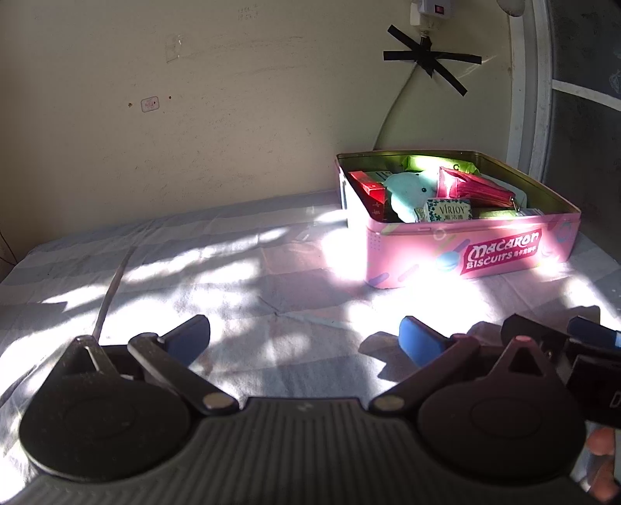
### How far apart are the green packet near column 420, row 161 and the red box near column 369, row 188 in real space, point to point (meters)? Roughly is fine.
About 0.11 metres

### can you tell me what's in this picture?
a black gripper faces an open pink tin full of small colorful items, sitting on a sunlit pale cloth by a plain wall.

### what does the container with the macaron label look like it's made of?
metal, probably tin

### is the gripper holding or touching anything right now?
no, its jaws are open and there's nothing between them.

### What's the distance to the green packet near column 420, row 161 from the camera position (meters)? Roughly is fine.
About 0.40 metres

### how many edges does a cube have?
a cube has 12 edges.

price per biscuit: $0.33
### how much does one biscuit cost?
one biscuit costs $0.33.

